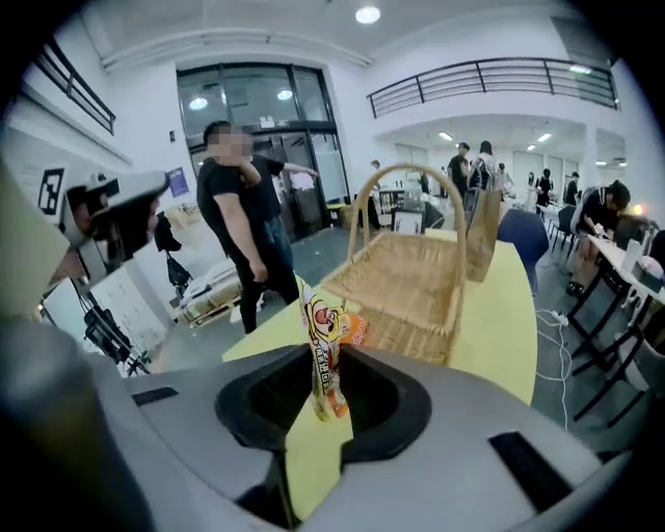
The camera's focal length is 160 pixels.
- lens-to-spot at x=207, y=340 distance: 4.6 ft.
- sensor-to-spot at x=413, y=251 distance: 0.9 ft.
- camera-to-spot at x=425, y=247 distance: 0.8 ft.
